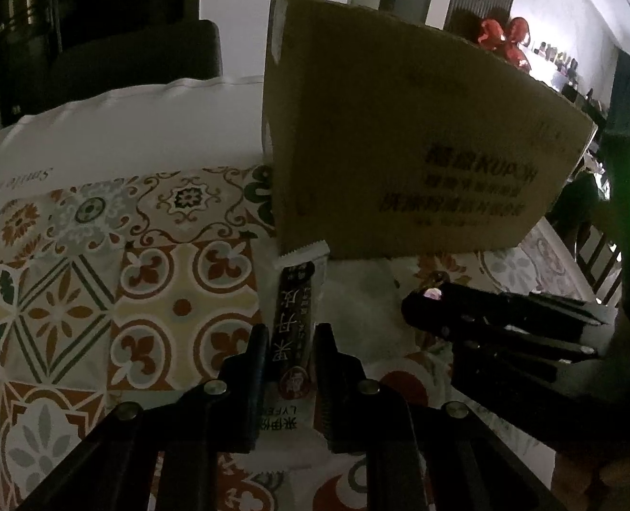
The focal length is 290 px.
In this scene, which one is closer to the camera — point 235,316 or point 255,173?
point 235,316

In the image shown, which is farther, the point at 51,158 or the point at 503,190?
the point at 51,158

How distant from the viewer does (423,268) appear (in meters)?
0.208

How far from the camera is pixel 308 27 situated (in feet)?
0.269

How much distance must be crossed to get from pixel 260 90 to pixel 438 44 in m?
0.373

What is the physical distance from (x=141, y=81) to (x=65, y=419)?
0.544 metres

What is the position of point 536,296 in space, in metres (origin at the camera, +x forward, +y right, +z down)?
(0.141, 0.137, 0.025)

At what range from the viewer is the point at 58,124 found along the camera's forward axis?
0.291 metres

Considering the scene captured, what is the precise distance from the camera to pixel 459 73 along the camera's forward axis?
0.098 metres

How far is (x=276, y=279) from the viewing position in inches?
7.14

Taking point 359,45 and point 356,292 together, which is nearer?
point 359,45

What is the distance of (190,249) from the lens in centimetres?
18.5

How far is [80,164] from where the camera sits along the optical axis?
0.230 m

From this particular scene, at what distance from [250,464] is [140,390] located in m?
0.068

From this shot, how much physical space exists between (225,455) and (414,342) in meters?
0.124

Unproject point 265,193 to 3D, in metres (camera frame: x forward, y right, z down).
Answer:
(0.232, -0.039, -0.050)

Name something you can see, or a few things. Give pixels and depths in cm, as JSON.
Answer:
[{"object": "white-edged wrapper", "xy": [294, 315], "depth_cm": 12.4}, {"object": "patterned tablecloth", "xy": [70, 296], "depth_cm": 14.2}, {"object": "cardboard box", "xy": [399, 143], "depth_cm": 12.6}]

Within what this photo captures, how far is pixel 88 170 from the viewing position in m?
0.225
